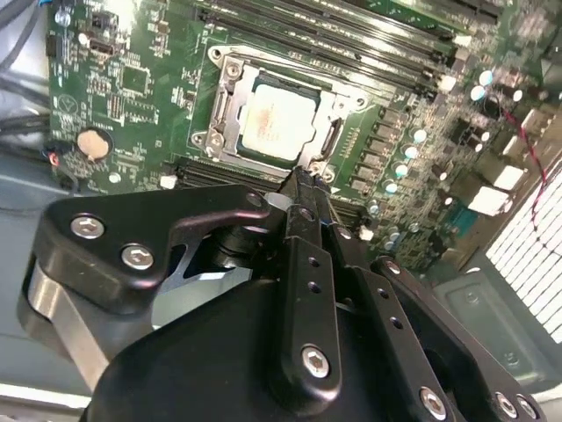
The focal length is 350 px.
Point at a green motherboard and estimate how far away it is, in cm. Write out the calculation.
Position in the image: (407, 83)
Edges: (51, 134), (539, 134)
Span in the image = 539 - 51 = 488 px
Physical span: about 31.9 cm
Depth = focal length * physical span / span in the image = 350 * 31.9 / 488 = 22.9 cm
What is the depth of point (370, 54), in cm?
20.6
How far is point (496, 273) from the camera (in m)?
0.23
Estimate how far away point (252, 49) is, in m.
0.20
